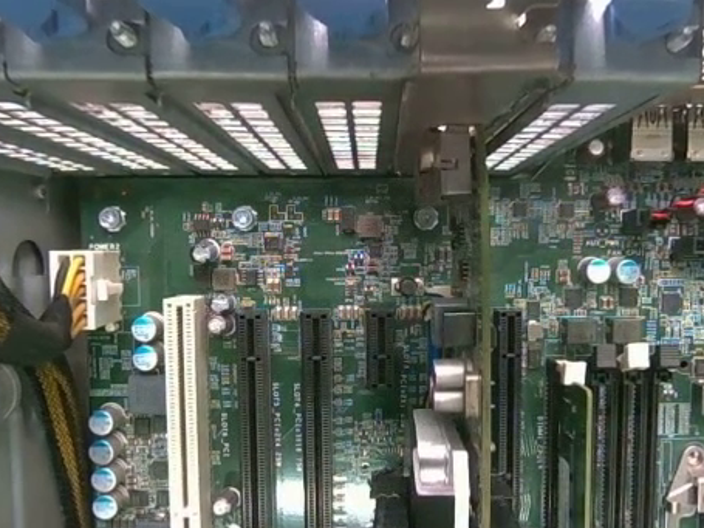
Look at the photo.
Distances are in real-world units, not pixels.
Calculate the distance from the spot at x=376, y=62 to the spot at x=260, y=480. No need to be exact. 15 cm
Calculate the distance from the spot at x=598, y=437 to the spot at x=274, y=62. No need to be exact. 17 cm
Calculate the distance from the spot at x=550, y=443 to the spot at x=58, y=442. No need to be exact. 16 cm
How far off is the spot at x=598, y=437 from whoever took this picture? No need to be exact. 20 cm
What depth does the camera see the spot at x=376, y=62 at? No need to be exact. 9 cm
How far back from the lens is the spot at x=58, y=442? No need to be exact. 19 cm
Is the spot at x=260, y=480 more remote from the camera than the spot at x=274, y=62? (Y/N) Y
